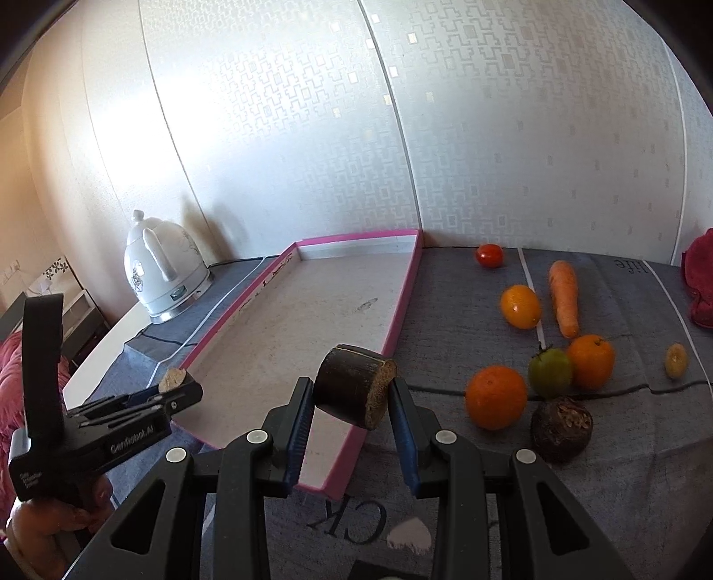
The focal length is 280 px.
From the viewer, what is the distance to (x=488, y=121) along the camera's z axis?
8.14 inches

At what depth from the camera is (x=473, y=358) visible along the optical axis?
0.625 ft

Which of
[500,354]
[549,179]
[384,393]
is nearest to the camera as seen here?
[384,393]

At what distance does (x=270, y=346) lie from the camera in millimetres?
264

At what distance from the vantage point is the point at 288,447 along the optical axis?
0.245 feet

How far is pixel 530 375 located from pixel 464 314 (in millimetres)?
91

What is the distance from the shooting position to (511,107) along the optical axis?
0.184m

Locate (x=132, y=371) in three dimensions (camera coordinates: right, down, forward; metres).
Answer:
(-0.322, 0.089, 0.304)

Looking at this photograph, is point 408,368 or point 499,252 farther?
point 499,252

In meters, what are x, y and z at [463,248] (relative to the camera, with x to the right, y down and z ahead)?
(0.140, -0.078, 0.313)

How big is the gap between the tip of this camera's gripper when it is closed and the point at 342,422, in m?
0.064

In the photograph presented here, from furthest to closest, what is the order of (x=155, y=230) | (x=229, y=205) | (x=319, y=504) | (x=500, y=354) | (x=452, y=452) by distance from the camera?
1. (x=229, y=205)
2. (x=155, y=230)
3. (x=500, y=354)
4. (x=319, y=504)
5. (x=452, y=452)

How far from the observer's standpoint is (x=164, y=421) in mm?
126

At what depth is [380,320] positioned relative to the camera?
253 mm

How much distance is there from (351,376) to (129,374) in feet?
1.277

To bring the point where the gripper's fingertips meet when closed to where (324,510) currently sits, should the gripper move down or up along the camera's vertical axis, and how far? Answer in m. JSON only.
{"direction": "down", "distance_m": 0.082}

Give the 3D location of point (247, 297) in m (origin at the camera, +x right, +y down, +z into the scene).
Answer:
(-0.124, -0.017, 0.315)

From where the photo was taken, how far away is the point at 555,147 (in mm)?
189

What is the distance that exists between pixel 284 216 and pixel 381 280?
19.3cm

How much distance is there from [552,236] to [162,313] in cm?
59.2

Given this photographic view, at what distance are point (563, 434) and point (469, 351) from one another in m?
0.101

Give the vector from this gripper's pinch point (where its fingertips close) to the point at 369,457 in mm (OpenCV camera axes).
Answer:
(11, 55, 25)

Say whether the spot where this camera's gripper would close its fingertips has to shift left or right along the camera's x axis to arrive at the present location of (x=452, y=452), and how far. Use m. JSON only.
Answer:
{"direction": "right", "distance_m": 0.029}

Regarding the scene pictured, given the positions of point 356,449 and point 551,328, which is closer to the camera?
point 356,449

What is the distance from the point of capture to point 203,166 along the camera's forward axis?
0.373 meters

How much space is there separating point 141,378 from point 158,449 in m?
0.146
